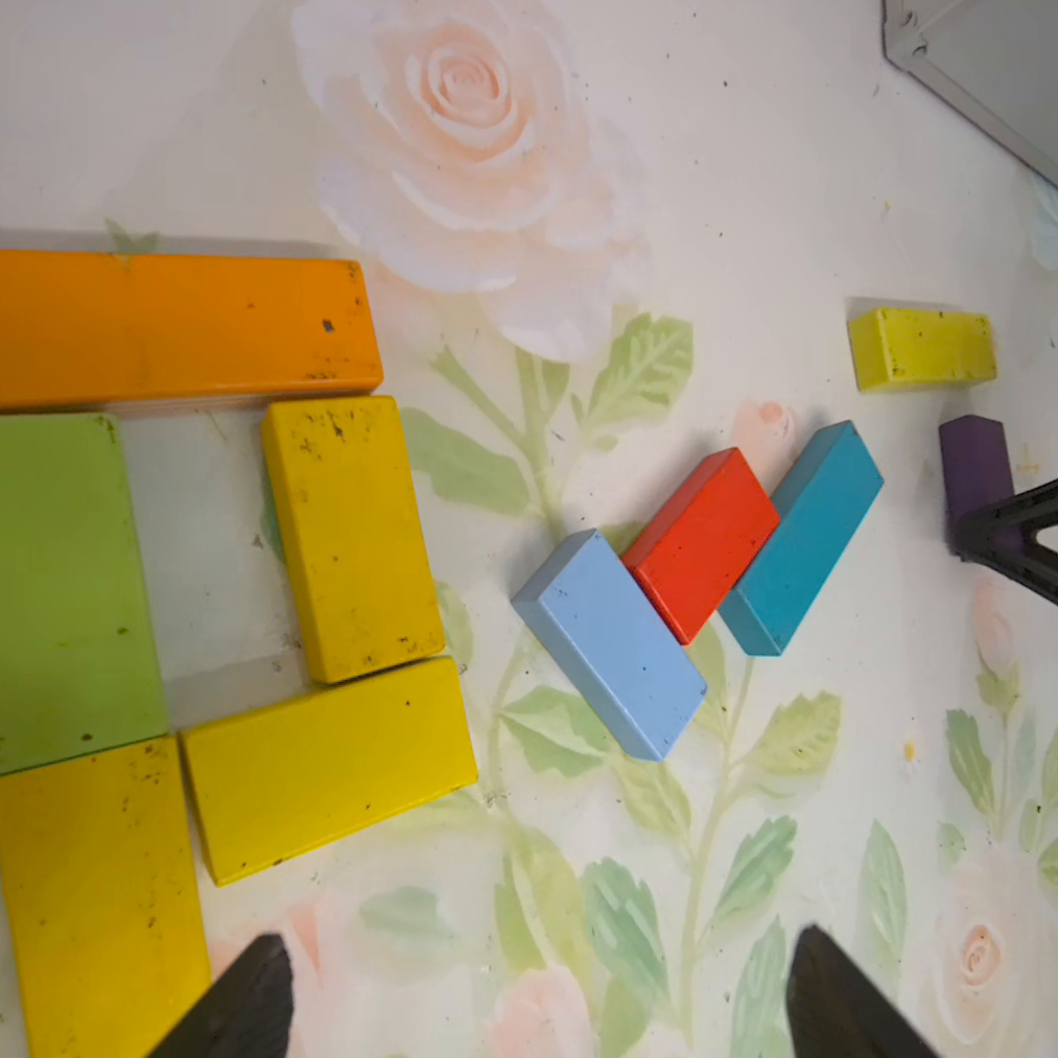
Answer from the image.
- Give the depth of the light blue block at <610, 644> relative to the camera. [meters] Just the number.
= 0.196
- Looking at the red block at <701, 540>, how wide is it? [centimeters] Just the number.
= 3.4
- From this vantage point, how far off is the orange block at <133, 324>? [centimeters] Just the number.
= 14.1
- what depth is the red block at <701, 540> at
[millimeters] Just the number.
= 218
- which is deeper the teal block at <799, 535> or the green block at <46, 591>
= teal block
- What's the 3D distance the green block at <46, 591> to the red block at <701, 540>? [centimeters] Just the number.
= 16.6
